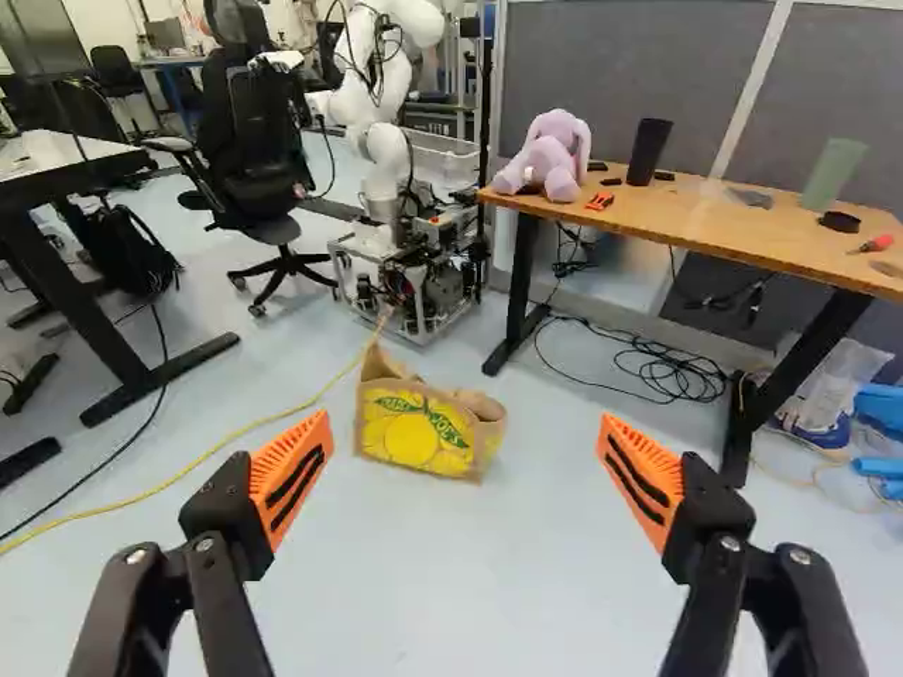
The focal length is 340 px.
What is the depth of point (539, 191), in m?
0.960
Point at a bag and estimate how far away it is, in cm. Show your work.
Position in the image: (412, 423)
Opposite edges: (357, 394), (491, 457)
Apparent size = sqrt((491 - 357)^2 + (457 - 394)^2) = 148 px
Actual size: about 42.6 cm
Depth = focal length * actual size / apparent size = 340 * 42.6 / 148 = 97.9 cm
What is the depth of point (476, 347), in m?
1.527
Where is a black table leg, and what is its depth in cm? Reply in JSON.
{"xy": [515, 327], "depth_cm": 140.8}
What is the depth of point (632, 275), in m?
1.454
